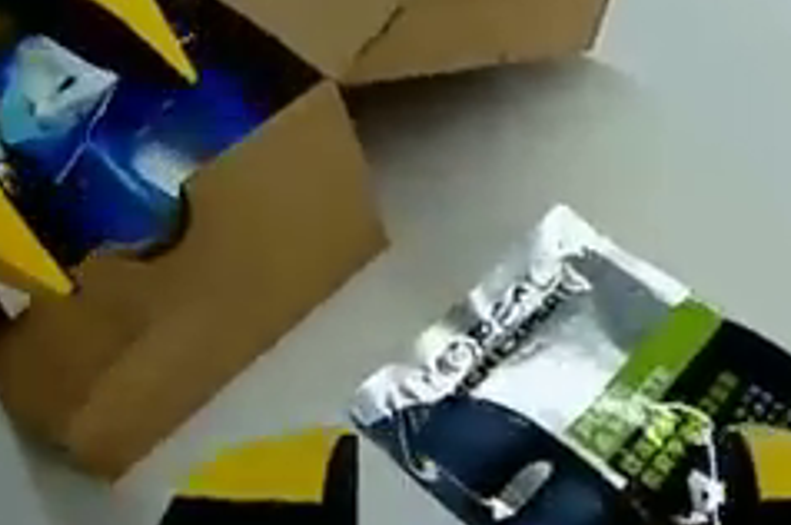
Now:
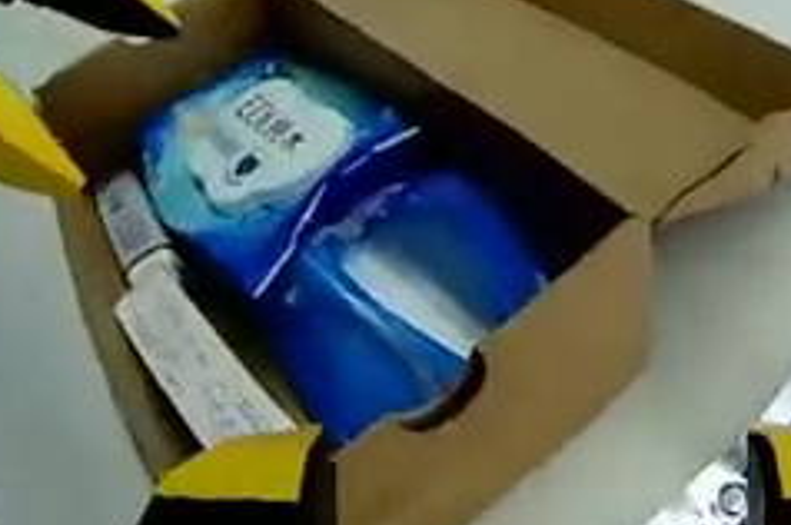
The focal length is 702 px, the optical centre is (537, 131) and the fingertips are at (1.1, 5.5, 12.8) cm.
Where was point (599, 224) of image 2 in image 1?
[300, 88]
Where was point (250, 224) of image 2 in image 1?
[62, 128]
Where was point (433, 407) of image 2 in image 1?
[151, 242]
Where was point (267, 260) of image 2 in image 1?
[68, 153]
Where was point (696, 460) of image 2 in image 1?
[421, 319]
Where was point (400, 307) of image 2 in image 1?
[157, 177]
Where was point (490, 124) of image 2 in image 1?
[237, 19]
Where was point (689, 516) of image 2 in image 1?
[415, 371]
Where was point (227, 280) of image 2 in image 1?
[40, 176]
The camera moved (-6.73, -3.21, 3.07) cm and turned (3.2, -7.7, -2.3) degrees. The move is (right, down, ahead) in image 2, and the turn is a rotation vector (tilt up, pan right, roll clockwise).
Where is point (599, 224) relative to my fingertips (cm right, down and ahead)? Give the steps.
Match in image 1: (300, 88)
Lens distortion: small
Without the rotation = (300, 88) rotated by (-3.2, 7.7, 2.3) degrees = (403, 121)
Parallax in x = 403 - 599 = -196 px
Pixels from centre = 403 - 537 = -134 px
Depth = (focal length * move right - pixels from centre * move ahead) / parallax = (702 * (-6.73) - (-134) * 3.07) / (-196) = (-4724.46 - (-411.38)) / (-196) = -4313.08 / (-196) = 22.0 cm
Right of the camera = (x - centre x) * depth / focal length = (599 - 537) * 22.0 / 702 = 1.9 cm
Down from the camera = (y - centre y) * depth / focal length = (224 - 131) * 22.0 / 702 = 2.9 cm
From the fingertips = (right, down, depth) - fingertips = (1.9, 2.9, 22.0) - (1.1, 5.5, 12.8) = (0.8, -2.6, 9.2) cm
If I closed now, would that point be between the fingertips? no
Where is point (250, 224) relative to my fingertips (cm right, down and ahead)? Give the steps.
Match in image 1: (62, 128)
Lens distortion: too large to triangulate
Depth by eye: about 27.6 cm
Right of the camera: about -12.0 cm
Down from the camera: about 3.9 cm
From the fingertips = (right, down, depth) - fingertips = (-12.0, 3.9, 27.6) - (1.1, 5.5, 12.8) = (-13.1, -1.6, 14.8) cm
If I closed now, would that point be between the fingertips? no
